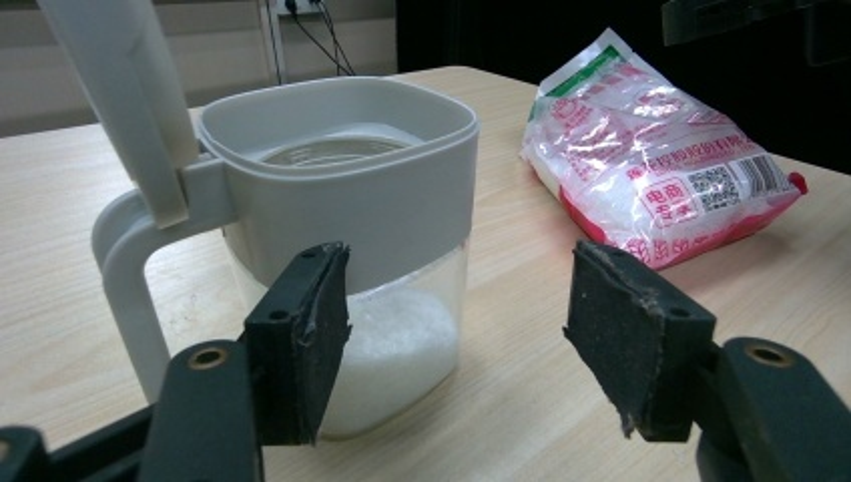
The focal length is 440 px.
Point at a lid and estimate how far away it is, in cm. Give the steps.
Position in the image: (107, 31)
Edges: (99, 116), (178, 75)
Size in the image = sqrt((178 - 99)^2 + (116 - 75)^2) = 89 px
Actual size ≈ 1.3 cm
Depth = focal length * actual size / size in the image = 440 * 1.3 / 89 = 6.4 cm
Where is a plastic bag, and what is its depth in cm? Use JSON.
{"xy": [663, 181], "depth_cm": 22.9}
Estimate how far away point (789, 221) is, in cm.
28.2
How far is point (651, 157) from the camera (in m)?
0.242
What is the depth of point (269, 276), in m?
0.109
